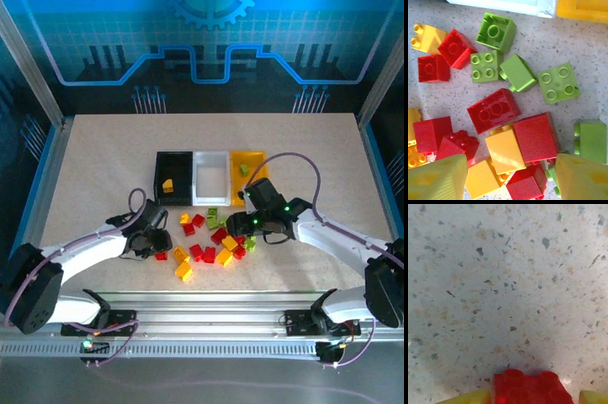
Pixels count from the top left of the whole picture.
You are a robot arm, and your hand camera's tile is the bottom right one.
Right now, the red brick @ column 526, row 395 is 0.9 cm from the gripper tips.
